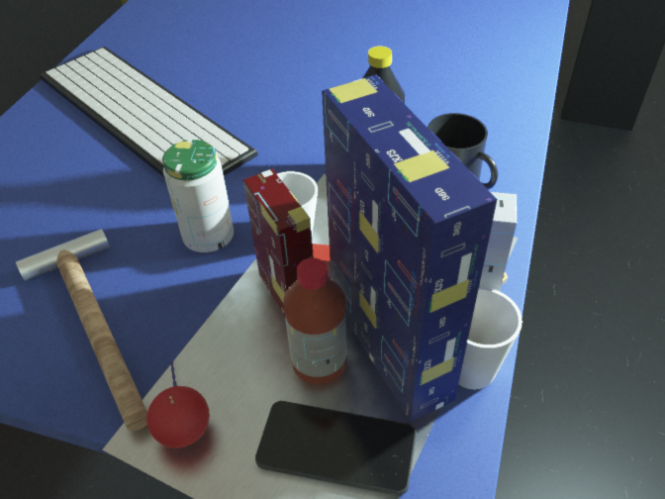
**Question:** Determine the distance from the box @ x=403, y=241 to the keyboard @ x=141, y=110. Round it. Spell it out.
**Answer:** sixty-eight centimetres

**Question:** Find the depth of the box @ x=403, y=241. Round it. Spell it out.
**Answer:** fifty-five centimetres

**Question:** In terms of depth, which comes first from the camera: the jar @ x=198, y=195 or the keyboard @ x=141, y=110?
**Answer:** the jar

